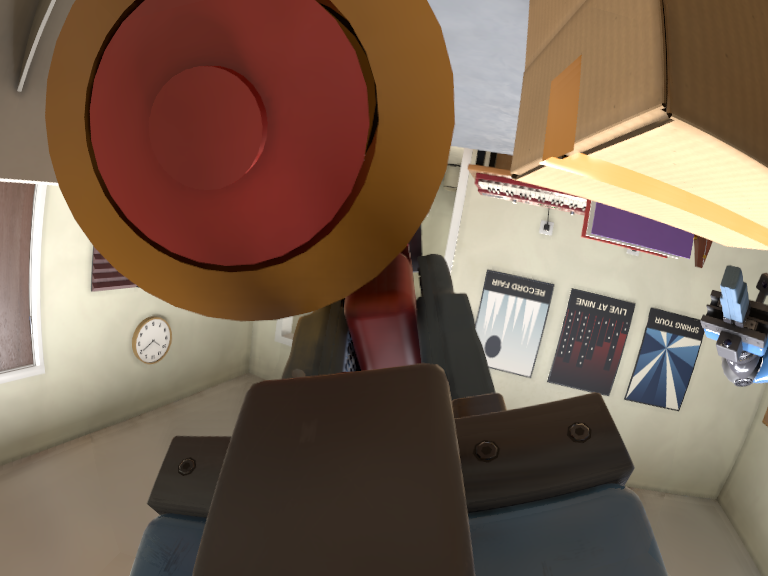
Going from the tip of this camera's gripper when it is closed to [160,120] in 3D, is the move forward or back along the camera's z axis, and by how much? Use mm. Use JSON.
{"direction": "back", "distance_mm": 87}

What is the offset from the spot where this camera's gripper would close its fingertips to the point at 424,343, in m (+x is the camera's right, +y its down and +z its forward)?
(0.010, 0.014, -0.051)

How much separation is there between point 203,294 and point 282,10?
0.075 m

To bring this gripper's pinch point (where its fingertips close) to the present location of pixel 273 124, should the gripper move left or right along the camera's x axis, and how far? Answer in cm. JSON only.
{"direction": "left", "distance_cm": 2.5}

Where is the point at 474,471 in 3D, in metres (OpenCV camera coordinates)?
(0.016, 0.031, 0.061)

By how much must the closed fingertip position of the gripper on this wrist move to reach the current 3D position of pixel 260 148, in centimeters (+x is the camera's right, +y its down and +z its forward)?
(-2.8, -3.1, -8.1)

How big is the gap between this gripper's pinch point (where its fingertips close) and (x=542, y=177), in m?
0.181

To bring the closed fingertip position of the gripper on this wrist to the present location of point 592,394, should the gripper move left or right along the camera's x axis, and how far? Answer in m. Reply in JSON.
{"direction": "right", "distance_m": 0.040}

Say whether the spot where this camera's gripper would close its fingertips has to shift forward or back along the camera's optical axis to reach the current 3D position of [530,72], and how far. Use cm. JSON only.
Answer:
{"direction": "forward", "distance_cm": 11.0}

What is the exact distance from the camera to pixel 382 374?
0.055 meters

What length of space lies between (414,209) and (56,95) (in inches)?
3.93

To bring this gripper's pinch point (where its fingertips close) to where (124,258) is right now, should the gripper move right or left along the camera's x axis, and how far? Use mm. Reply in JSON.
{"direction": "left", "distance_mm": 76}

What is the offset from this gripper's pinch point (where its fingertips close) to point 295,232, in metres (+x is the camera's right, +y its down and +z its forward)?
(-0.023, -0.014, -0.068)

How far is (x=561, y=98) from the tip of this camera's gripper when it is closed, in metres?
0.163

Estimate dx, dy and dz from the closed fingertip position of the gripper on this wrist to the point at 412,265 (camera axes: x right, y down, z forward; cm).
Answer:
(1.0, -1.0, -0.6)

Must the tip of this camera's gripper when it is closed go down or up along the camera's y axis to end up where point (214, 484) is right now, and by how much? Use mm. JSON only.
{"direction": "down", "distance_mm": 38}

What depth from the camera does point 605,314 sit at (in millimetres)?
2147

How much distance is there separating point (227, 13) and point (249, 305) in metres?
0.074

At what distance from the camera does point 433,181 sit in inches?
3.30

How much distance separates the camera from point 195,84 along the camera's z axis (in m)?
0.067
